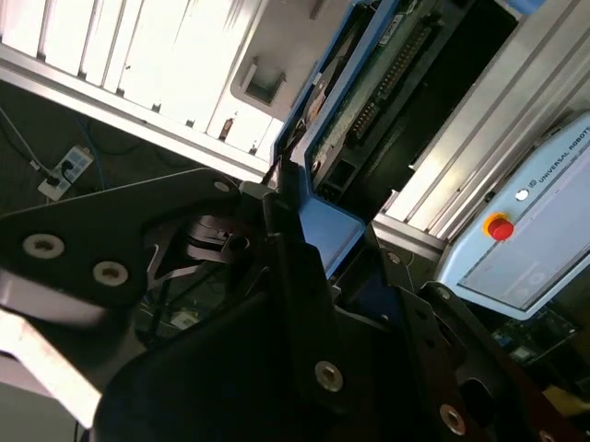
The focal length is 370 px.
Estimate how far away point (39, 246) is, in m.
0.066
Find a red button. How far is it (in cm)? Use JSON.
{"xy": [501, 229], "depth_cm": 46.6}
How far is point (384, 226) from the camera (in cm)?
52.2
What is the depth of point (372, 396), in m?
0.075
